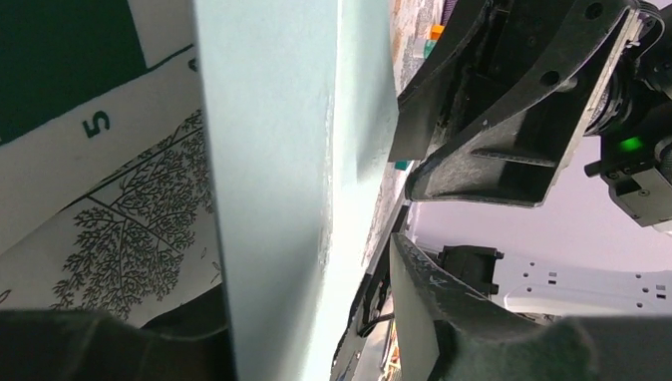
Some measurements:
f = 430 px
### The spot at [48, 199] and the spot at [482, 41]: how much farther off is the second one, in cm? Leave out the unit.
13.1

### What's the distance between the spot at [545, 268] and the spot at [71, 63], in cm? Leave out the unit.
53.0

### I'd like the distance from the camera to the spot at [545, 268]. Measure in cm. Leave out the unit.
50.4

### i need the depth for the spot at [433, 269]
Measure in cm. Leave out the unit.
10.4

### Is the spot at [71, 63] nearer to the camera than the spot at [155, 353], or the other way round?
spot at [155, 353]

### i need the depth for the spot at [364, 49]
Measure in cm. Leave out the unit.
15.3

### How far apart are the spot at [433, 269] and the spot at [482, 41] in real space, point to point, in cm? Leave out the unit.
16.3

